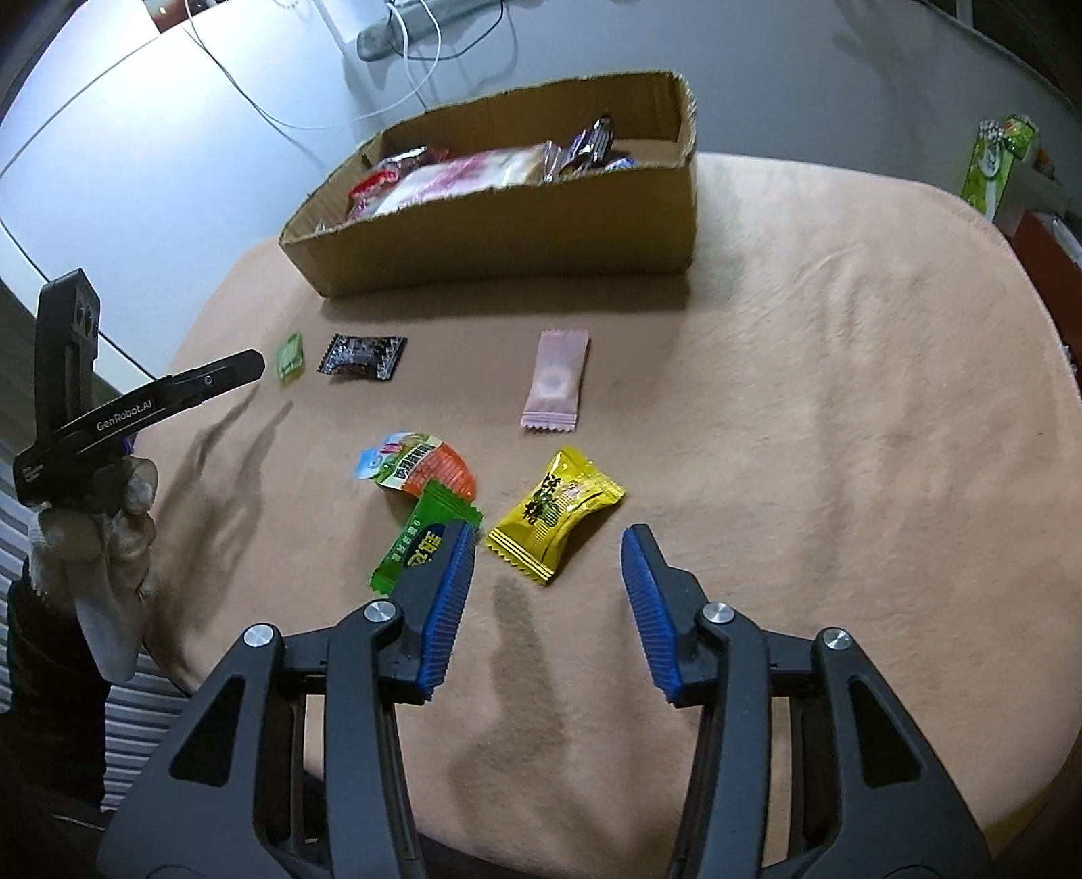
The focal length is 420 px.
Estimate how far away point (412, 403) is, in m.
0.195
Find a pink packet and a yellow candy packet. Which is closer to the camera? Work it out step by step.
Pink packet: pixel (557, 389), depth ≈ 17.2 cm
Yellow candy packet: pixel (555, 514), depth ≈ 13.7 cm
Compare the depths: 13.7 < 17.2
Closer to the camera: yellow candy packet
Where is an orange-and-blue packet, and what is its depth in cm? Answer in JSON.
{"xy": [420, 462], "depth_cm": 15.4}
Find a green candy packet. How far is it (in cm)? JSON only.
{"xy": [291, 354], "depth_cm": 24.4}
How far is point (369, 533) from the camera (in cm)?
16.5
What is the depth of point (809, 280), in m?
0.169
